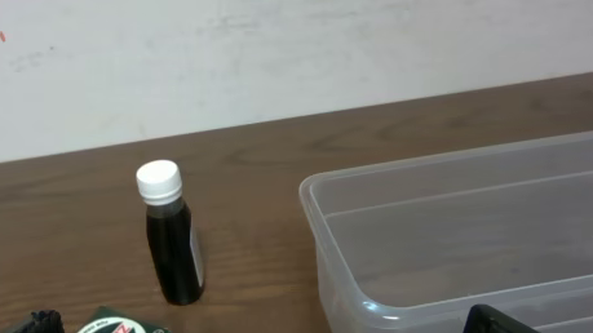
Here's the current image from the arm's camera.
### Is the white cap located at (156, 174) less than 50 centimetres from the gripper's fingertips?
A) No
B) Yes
B)

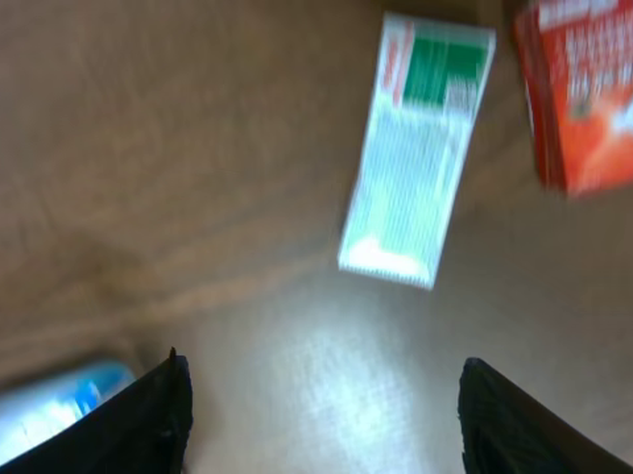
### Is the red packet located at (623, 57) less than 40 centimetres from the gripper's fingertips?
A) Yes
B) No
A)

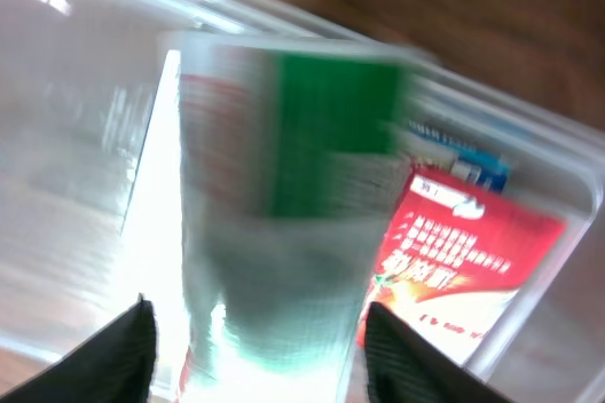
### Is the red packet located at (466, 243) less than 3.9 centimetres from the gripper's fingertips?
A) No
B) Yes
A)

